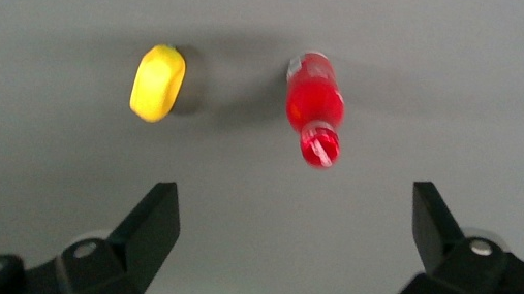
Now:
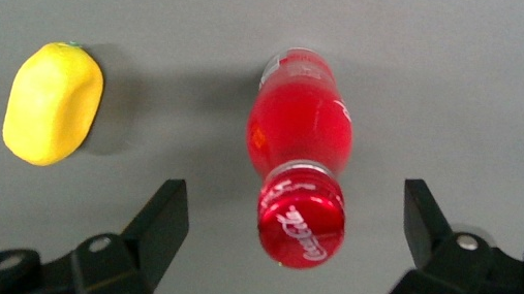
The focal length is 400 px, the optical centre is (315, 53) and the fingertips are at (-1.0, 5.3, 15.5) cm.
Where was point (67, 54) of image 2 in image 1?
[169, 53]
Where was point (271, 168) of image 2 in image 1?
[303, 126]
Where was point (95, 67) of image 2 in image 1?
[182, 60]
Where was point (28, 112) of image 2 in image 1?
[148, 90]
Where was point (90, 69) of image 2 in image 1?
[180, 62]
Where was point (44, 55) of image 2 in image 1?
[156, 54]
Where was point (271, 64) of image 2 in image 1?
[294, 62]
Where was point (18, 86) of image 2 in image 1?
[141, 73]
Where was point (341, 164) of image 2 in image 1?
[337, 125]
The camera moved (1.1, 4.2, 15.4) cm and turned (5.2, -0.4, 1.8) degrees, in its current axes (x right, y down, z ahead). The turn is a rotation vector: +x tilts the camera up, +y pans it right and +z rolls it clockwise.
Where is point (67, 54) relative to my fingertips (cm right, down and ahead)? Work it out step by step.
In image 1: (169, 53)
Lens distortion: small
Corrected for the turn = (169, 53) rotated by (-5.2, 0.4, -1.8) degrees = (172, 94)
Shift in x = 172 - 67 = 105 px
Pixels from centre = 172 - 315 = -143 px
Depth = (focal length * move right - pixels from centre * move ahead) / shift = (400 * 1.1 - (-143) * 15.4) / 105 = (440 - (-2202.2)) / 105 = 2642.2 / 105 = 25.2 cm
Right of the camera: about -15.9 cm
Down from the camera: about 0.1 cm
Offset = (right, down, depth) - fingertips = (-15.9, 0.1, 25.2) - (-1.0, 5.3, 15.5) = (-14.9, -5.2, 9.7) cm
Is that point where the fingertips would close? no
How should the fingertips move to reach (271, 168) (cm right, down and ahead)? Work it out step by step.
In image 1: (303, 126)
Lens distortion: small
Corrected for the turn = (303, 126) rotated by (-5.2, 0.4, -1.8) degrees = (308, 165)
Shift in x = 308 - 271 = 37 px
Pixels from centre = 308 - 315 = -7 px
Depth = (focal length * move right - pixels from centre * move ahead) / shift = (400 * 1.1 - (-7) * 15.4) / 37 = (440 - (-107.8)) / 37 = 547.8 / 37 = 14.8 cm
Right of the camera = (x - centre x) * depth / focal length = (271 - 315) * 14.8 / 400 = -1.6 cm
Down from the camera = (y - centre y) * depth / focal length = (168 - 53) * 14.8 / 400 = 4.3 cm
Offset = (right, down, depth) - fingertips = (-1.6, 4.3, 14.8) - (-1.0, 5.3, 15.5) = (-0.6, -1.0, -0.7) cm
Is that point where the fingertips would close? maybe
